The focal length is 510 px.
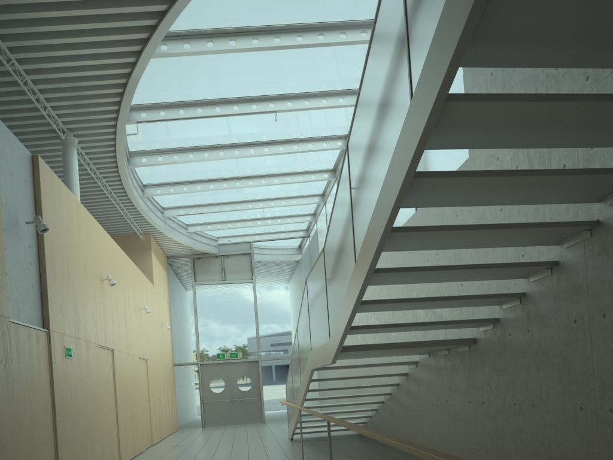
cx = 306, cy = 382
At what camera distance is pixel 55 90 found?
6.71 meters

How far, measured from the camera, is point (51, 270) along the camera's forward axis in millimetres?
6145

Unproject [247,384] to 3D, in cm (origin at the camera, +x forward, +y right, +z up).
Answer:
(1695, -197, -8)

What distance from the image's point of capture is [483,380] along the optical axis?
5.33m

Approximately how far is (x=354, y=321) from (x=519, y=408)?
6.70m

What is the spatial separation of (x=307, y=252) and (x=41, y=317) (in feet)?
40.1

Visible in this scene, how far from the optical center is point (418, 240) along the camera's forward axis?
3.55 m

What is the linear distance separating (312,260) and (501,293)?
40.5 feet

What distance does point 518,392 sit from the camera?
468 cm

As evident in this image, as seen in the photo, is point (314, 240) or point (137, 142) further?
point (314, 240)

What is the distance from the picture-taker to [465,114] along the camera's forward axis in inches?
97.8

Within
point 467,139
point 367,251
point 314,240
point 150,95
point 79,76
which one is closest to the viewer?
point 467,139

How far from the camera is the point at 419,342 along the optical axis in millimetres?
5375

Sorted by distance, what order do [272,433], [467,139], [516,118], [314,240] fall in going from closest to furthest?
[516,118] → [467,139] → [272,433] → [314,240]

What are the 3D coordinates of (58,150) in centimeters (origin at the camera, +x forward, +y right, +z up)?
(836, -408, 380)

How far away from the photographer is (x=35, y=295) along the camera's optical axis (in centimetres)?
579

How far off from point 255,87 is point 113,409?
18.9 ft

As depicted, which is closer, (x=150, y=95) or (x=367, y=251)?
(x=367, y=251)

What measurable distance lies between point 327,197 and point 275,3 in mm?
7160

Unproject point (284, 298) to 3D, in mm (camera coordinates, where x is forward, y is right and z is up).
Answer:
(17066, -753, 2809)

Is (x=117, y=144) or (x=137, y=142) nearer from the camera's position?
(x=117, y=144)

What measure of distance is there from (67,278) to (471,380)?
526cm

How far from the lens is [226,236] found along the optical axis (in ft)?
55.2
